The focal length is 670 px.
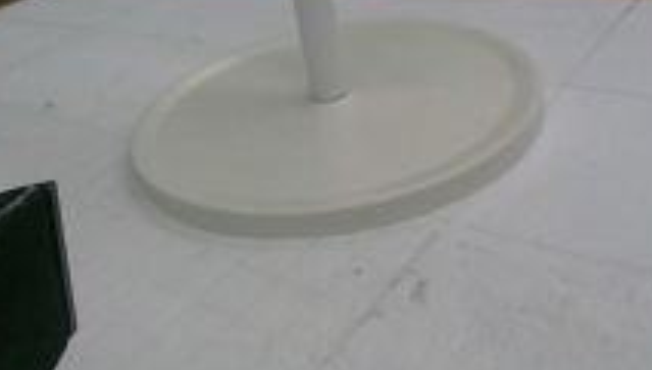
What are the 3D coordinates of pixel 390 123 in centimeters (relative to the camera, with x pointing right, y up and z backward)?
(2.9, 2.8, -29.9)

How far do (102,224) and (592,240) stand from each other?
0.652 feet

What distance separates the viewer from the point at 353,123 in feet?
1.001

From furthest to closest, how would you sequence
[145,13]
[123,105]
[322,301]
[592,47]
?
[145,13] → [123,105] → [592,47] → [322,301]

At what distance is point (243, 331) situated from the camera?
218 mm

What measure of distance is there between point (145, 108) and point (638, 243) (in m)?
0.280

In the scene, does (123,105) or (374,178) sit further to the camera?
(123,105)

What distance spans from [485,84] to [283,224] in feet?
0.411

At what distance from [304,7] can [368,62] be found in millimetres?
63

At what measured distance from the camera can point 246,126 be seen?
0.323 meters

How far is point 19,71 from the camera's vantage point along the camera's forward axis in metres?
0.500

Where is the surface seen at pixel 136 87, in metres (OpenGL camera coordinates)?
(-0.122, 0.063, -0.427)

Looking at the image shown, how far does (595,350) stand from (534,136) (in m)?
0.123

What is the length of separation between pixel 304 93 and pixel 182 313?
0.150 metres

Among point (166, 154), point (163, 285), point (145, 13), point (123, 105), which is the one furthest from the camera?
point (145, 13)

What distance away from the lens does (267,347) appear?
0.690 feet

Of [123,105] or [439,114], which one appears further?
[123,105]

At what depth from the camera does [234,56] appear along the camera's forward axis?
1.341 feet

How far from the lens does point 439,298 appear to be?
8.49 inches

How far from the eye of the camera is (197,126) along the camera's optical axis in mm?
331

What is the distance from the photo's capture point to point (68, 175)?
0.336 metres

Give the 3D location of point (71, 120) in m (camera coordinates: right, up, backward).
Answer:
(-0.154, 0.039, -0.399)

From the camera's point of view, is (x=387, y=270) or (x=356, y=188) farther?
(x=356, y=188)
